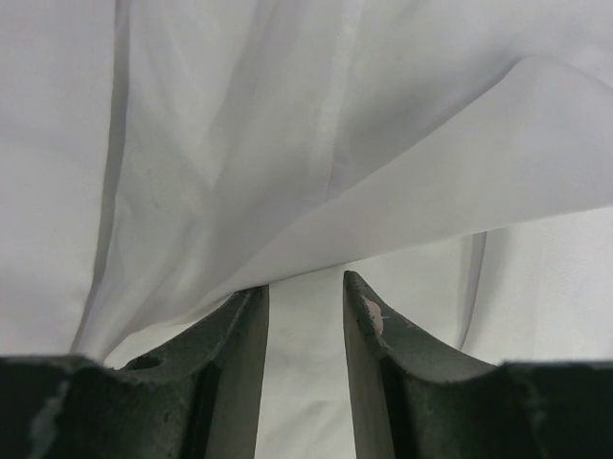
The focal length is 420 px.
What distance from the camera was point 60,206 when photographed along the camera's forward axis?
0.478 feet

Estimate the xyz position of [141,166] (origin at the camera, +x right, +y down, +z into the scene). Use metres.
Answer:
(-0.060, -0.023, 0.150)

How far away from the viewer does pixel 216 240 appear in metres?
0.15

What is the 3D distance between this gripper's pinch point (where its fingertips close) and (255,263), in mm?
19

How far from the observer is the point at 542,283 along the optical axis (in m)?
0.18

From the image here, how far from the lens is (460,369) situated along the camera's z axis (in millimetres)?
65

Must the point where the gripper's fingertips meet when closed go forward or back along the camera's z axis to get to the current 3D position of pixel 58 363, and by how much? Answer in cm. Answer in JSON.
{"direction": "back", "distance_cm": 11.6}

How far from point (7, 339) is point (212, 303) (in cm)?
7.7

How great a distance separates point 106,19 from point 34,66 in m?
0.03

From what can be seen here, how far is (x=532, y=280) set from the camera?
0.590 ft

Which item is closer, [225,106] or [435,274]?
[225,106]

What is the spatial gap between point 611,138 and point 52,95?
21.8cm

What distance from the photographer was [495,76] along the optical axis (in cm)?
16.3

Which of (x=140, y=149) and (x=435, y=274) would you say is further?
(x=435, y=274)

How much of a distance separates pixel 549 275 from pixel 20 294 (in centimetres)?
21.4

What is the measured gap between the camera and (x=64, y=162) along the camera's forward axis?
0.470 feet

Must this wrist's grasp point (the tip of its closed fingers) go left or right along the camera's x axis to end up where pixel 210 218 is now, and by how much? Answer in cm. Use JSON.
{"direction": "left", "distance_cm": 3.5}

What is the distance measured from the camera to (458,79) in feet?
0.52

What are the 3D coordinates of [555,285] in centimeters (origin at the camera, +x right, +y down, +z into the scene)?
(11.2, 2.5, 18.4)

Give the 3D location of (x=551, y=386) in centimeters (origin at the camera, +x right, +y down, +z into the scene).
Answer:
(1.9, 1.2, 3.2)

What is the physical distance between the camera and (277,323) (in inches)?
6.38

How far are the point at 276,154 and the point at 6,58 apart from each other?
3.66 inches

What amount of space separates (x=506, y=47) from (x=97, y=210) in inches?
6.50

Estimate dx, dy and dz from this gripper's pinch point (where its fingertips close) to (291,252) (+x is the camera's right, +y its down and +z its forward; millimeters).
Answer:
(-5, -10, 5)
